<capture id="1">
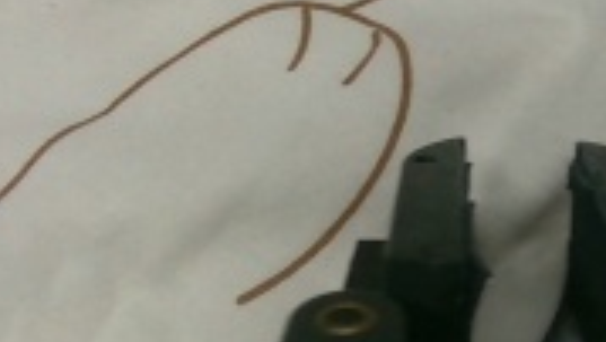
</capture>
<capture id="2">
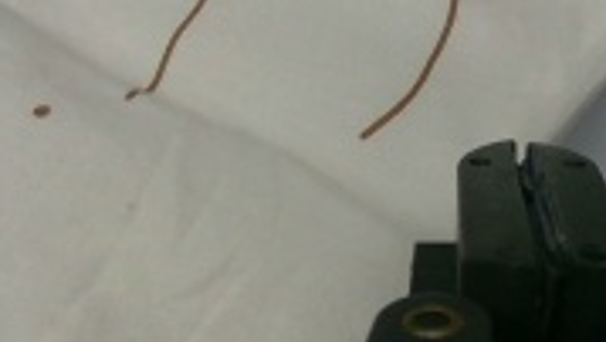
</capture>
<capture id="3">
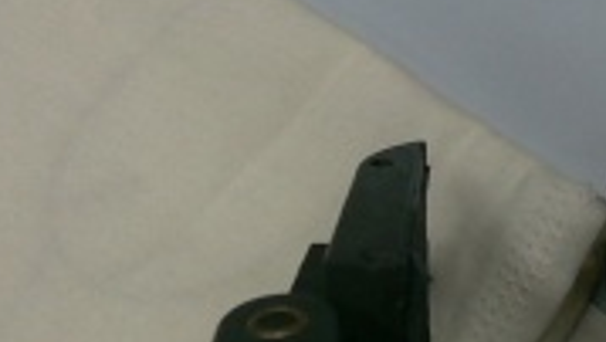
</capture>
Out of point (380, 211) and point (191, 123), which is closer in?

point (380, 211)

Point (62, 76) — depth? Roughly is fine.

15cm

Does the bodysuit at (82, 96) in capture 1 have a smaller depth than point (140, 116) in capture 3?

yes

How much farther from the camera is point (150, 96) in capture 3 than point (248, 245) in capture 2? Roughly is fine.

3cm

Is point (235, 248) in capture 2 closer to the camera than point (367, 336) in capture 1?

no

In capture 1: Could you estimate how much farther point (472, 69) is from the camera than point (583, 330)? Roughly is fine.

2cm

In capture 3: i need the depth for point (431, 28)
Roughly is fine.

14cm

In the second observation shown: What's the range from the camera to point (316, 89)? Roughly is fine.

13cm

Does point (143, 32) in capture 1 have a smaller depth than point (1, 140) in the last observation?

yes

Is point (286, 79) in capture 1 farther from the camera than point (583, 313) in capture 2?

yes

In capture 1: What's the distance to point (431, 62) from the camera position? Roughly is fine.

11cm

